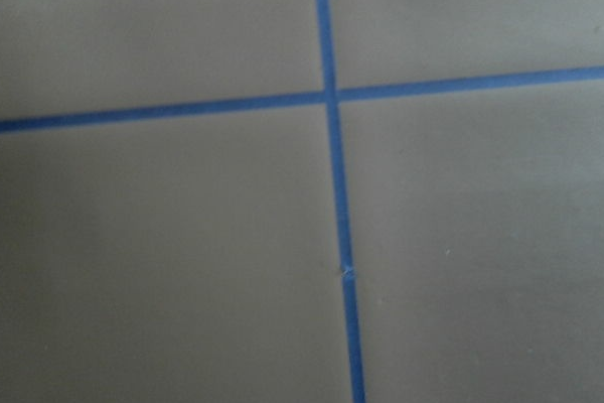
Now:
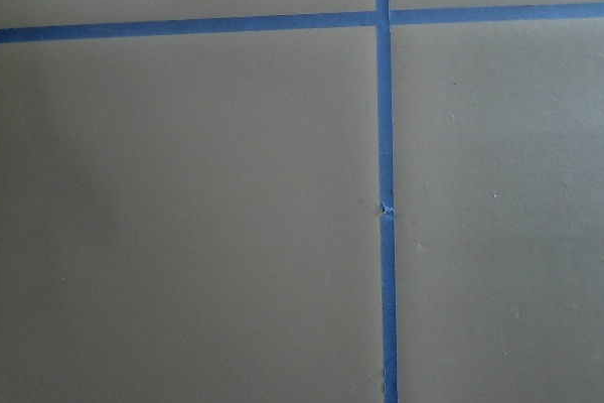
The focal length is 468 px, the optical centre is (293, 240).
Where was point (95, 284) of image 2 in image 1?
[78, 355]
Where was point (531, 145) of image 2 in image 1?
[476, 203]
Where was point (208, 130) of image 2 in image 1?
[177, 206]
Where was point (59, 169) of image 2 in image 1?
[41, 250]
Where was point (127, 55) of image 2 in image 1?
[99, 143]
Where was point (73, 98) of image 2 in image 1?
[52, 184]
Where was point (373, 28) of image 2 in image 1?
[323, 106]
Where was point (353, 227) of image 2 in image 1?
[317, 288]
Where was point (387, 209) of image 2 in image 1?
[347, 269]
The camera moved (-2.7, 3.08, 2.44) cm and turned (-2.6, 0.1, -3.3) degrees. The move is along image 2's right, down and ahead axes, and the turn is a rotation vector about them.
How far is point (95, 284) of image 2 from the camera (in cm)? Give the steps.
In image 1: (78, 355)
Lens distortion: small
Without the rotation = (78, 355) rotated by (2.6, -0.1, 3.3) degrees = (73, 320)
Disparity in y = 320 - 284 = 36 px
Pixels from centre = 320 - 240 = 80 px
Depth = (focal length * move down - pixels from centre * move ahead) / disparity = (468 * 3.08 - 80 * 2.44) / 36 = (1441.44 - 195.2) / 36 = 1246.24 / 36 = 34.6 cm
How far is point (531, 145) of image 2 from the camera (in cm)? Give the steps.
In image 1: (476, 203)
Lens distortion: small
Without the rotation = (476, 203) rotated by (2.6, -0.1, 3.3) degrees = (478, 192)
Disparity in x = 478 - 531 = -53 px
Pixels from centre = 478 - 293 = 185 px
Depth = (focal length * move right - pixels from centre * move ahead) / disparity = (468 * (-2.7) - 185 * 2.44) / (-53) = (-1263.6 - 451.4) / (-53) = -1715 / (-53) = 32.4 cm
